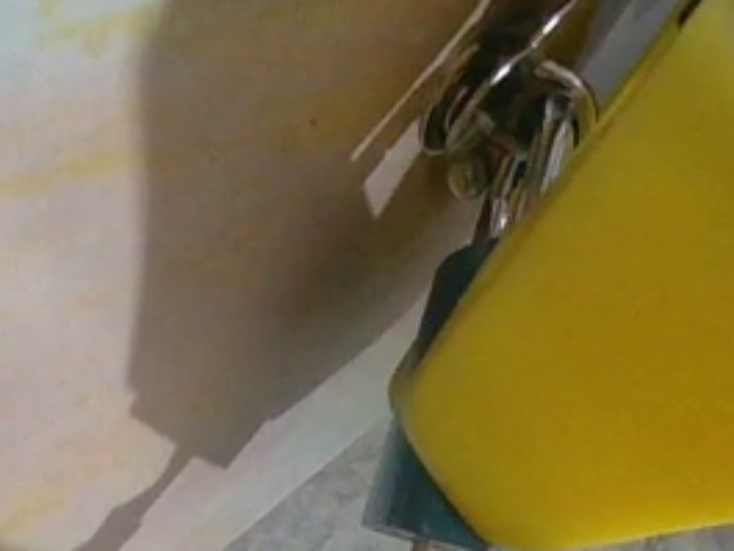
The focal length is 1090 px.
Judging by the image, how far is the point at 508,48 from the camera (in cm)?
9.4

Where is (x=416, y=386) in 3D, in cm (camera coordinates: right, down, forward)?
(0.4, 0.8, 8.0)

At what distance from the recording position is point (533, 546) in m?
0.081

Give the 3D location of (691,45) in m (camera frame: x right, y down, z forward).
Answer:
(0.019, -0.013, 0.065)

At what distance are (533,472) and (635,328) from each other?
0.014 meters

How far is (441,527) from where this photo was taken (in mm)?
85

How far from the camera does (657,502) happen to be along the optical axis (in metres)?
0.074

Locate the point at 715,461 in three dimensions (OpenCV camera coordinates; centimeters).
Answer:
(2.3, 1.2, 7.1)

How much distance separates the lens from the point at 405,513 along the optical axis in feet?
0.283

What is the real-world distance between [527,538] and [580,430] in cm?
1.1

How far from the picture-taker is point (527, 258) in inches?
2.85

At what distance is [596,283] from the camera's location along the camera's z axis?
7.0 centimetres

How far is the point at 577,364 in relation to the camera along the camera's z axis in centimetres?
7.3

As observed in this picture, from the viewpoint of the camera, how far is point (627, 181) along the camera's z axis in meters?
0.068
